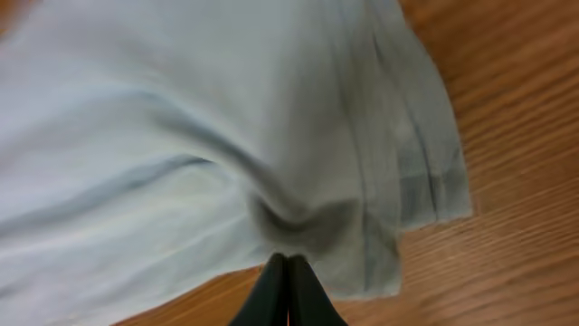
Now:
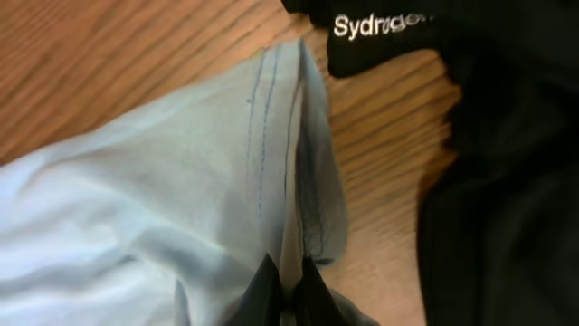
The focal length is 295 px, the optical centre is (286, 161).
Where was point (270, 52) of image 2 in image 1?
out of view
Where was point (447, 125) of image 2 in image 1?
out of view
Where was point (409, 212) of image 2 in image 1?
out of view
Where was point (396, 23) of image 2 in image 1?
out of view
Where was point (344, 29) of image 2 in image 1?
out of view
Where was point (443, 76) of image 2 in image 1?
out of view
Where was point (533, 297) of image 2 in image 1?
out of view
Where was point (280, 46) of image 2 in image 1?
out of view
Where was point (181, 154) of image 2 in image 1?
out of view
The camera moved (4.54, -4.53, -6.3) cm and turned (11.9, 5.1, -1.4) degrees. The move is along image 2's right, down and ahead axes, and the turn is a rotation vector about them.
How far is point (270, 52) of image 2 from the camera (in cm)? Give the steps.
Match in image 1: out of view, so can't triangulate
Estimated depth ≈ 16.8 cm
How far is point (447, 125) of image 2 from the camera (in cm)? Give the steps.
Match in image 1: out of view, so can't triangulate
Estimated depth ≈ 17.4 cm
